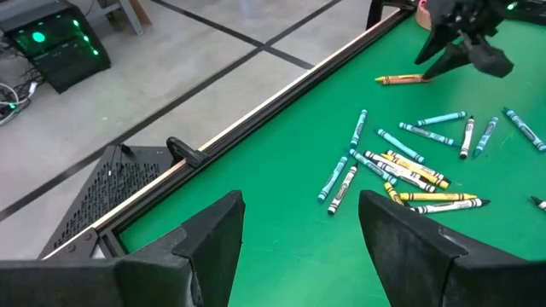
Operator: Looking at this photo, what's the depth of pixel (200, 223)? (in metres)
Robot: 0.076 meters.
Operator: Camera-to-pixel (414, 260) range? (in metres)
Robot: 0.071 meters.
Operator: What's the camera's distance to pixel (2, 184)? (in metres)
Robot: 1.289 meters.
